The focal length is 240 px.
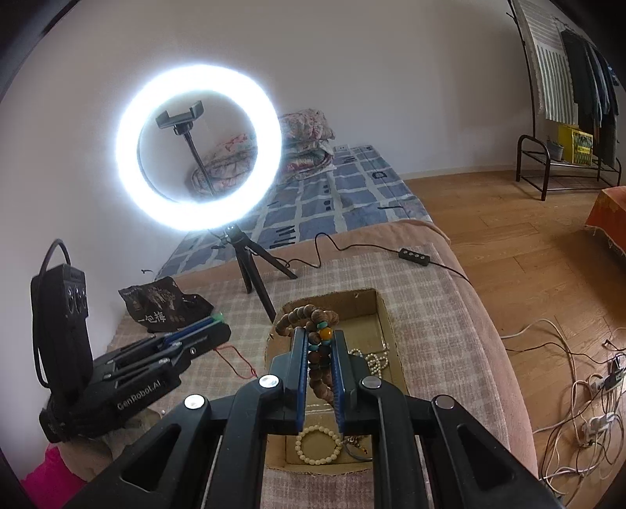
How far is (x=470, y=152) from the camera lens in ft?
4.418

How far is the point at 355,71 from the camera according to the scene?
109.1cm

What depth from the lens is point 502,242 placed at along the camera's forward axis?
0.859 m

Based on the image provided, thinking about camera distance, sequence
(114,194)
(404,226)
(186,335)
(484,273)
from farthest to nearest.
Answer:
1. (484,273)
2. (114,194)
3. (404,226)
4. (186,335)

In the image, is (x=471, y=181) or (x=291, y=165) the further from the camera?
(x=471, y=181)

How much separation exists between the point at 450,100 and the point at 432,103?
15.0 cm

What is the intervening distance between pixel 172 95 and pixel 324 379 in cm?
35.7

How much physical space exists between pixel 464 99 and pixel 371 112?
0.713 meters

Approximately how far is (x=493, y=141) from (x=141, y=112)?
2045 millimetres

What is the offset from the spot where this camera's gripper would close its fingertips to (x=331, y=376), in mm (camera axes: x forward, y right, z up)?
(-21, 7, -13)

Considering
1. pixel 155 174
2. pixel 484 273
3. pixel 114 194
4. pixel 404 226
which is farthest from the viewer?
pixel 155 174

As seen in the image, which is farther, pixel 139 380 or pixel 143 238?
pixel 143 238

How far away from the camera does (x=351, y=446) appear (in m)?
0.246

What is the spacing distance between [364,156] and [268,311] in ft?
3.553

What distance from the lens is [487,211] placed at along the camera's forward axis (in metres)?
1.053

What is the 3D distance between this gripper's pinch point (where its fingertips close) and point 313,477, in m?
0.248

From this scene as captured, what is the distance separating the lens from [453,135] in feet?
4.236

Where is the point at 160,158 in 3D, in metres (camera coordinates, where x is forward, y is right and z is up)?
(0.886, -0.742, 0.545)

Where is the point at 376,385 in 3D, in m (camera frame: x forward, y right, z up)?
(0.074, 0.021, -0.039)

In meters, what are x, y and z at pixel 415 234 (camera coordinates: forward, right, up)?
(0.543, 0.243, 0.091)

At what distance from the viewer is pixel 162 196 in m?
0.318

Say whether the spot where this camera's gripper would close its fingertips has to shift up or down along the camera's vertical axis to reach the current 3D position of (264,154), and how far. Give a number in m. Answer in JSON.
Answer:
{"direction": "up", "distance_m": 0.200}

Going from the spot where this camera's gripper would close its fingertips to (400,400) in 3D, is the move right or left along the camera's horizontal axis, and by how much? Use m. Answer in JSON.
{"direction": "right", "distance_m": 0.026}

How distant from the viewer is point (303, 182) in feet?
3.537

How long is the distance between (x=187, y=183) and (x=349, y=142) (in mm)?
1036

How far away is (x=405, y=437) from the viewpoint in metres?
0.050
